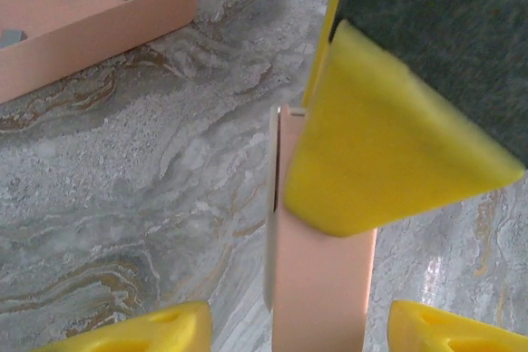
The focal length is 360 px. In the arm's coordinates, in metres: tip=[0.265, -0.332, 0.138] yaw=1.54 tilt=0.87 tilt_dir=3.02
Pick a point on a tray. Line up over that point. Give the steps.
Tray: pixel (73, 32)
Going straight down, the gripper lands at: (299, 321)
Gap right in the picture ≈ -0.131 m
Gap up in the picture ≈ 0.168 m
Picture right, in the arm's axes = (cos(yaw), sin(yaw)) = (cos(1.54), sin(1.54)) = (0.031, 1.000)
Picture up, in the arm's axes = (-sin(yaw), cos(yaw)) = (-1.000, 0.031)
Move = gap right × picture right + gap up × picture up = -0.131 × (0.031, 1.000) + 0.168 × (-1.000, 0.031) = (-0.172, -0.126) m
Target = tip + move = (0.265, -0.332) + (-0.172, -0.126) = (0.093, -0.458) m
Length of the move = √((-0.172)² + (-0.126)²) = 0.213 m
Lined up before the move (within 0.02 m)? 0.213 ≥ 0.02, so no
